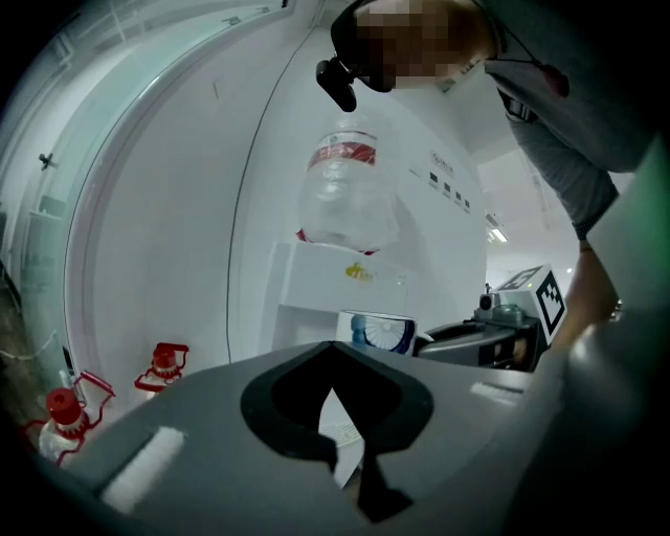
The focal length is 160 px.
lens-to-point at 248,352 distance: 0.427 m
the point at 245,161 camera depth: 0.412 m
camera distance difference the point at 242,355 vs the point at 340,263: 0.165 m
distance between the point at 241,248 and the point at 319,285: 0.318 m
